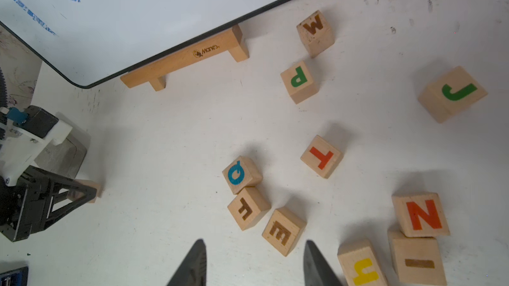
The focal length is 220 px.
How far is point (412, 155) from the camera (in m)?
0.203
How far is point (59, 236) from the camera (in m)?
0.396
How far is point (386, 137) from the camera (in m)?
0.215
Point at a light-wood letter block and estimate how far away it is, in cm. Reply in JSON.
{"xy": [358, 260], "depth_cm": 17.9}
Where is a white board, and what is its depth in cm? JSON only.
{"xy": [104, 4], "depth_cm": 25.6}
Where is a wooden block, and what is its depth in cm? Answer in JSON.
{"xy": [456, 91], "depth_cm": 17.6}
